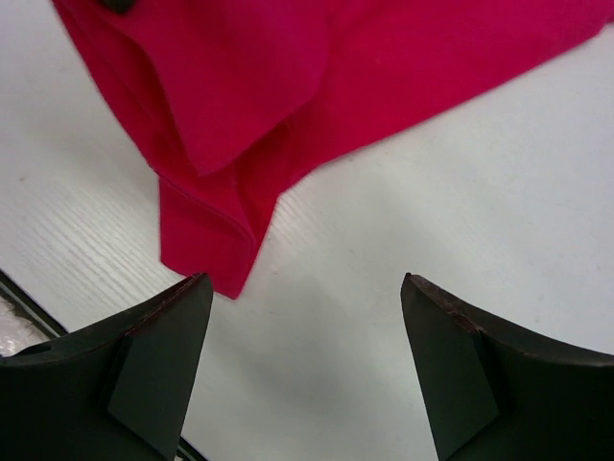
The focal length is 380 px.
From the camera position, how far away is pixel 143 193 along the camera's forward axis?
22.2cm

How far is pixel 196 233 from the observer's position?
0.730 ft

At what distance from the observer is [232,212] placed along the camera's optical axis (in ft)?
0.72

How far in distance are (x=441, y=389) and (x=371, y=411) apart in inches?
6.41

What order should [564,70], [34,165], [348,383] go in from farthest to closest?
[564,70]
[348,383]
[34,165]

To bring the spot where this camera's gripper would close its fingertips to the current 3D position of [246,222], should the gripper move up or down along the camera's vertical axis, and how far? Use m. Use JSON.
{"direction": "up", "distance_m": 0.025}

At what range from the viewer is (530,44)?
10.81 inches

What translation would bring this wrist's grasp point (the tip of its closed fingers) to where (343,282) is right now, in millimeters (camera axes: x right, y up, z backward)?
(26, -14, -97)

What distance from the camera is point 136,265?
0.723 feet

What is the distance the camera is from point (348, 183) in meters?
0.25

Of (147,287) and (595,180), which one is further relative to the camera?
(595,180)

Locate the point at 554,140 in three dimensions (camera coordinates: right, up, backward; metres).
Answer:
(0.191, 0.067, -0.283)

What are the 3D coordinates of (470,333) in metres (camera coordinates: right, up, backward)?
(0.037, -0.023, -0.084)

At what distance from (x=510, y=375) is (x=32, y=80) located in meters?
0.26

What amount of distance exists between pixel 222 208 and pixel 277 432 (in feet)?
0.47

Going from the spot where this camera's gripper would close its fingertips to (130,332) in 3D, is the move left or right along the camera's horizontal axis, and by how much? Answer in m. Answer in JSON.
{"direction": "left", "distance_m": 0.040}

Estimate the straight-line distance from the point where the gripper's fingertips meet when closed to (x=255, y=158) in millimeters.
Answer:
102

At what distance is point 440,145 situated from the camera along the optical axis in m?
0.26

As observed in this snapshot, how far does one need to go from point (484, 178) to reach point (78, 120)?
266 mm

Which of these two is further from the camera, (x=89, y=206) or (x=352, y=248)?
(x=352, y=248)

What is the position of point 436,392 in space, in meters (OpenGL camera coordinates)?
(0.038, -0.047, -0.107)

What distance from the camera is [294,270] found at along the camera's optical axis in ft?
0.79

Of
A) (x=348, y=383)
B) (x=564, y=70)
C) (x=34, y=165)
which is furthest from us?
(x=564, y=70)

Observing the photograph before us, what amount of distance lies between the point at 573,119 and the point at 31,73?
0.37 meters

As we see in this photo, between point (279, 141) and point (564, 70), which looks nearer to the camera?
point (279, 141)

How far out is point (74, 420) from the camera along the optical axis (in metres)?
0.06

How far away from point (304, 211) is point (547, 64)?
0.725 feet
